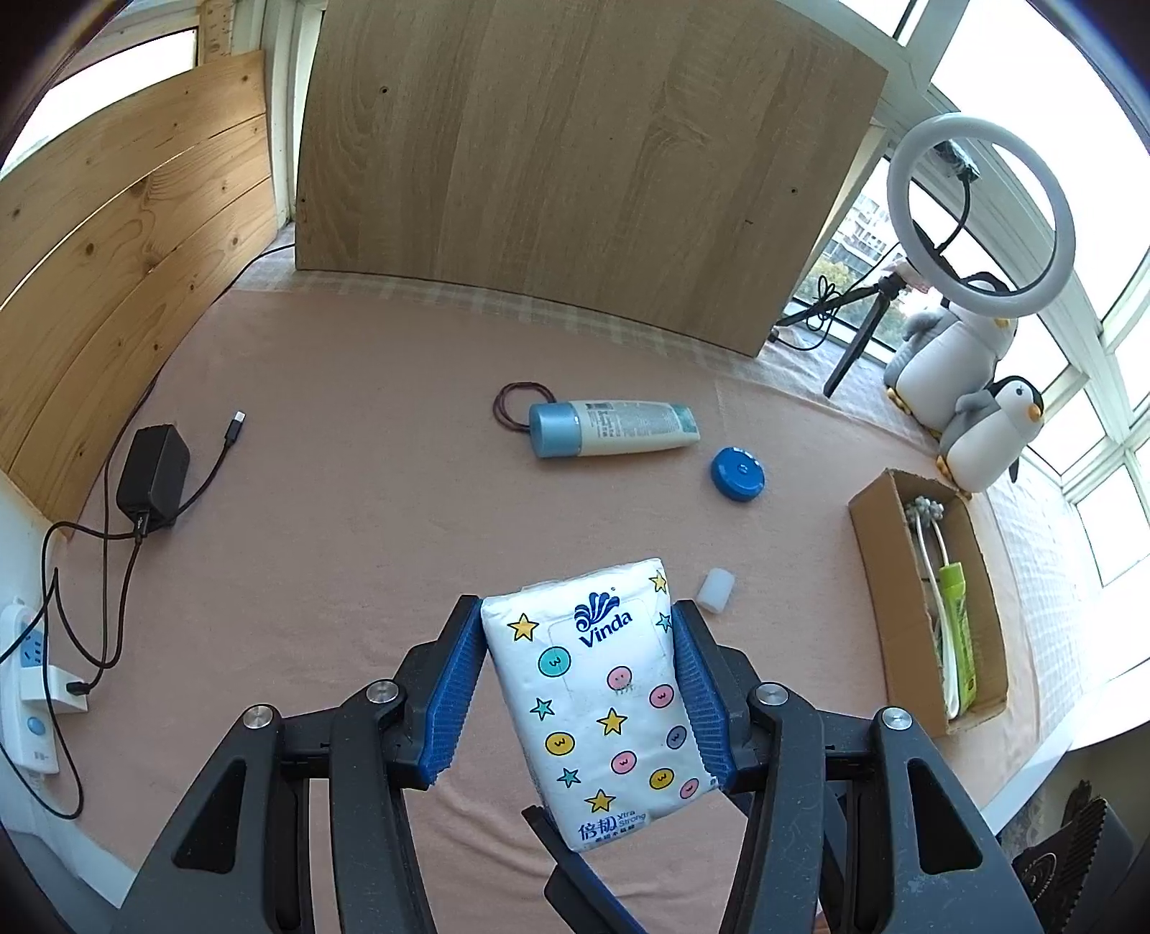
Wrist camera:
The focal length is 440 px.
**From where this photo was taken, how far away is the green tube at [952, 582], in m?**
The camera is 0.304m from the green tube at [952, 582].

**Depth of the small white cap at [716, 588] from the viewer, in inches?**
Depth: 11.4in.

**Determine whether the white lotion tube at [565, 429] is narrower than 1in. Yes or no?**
No.

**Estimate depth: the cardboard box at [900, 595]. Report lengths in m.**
It's 0.301m away.

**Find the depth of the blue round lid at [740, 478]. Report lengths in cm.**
Maybe 34.9cm.

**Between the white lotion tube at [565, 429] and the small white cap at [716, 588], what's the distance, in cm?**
About 15.3cm apart.

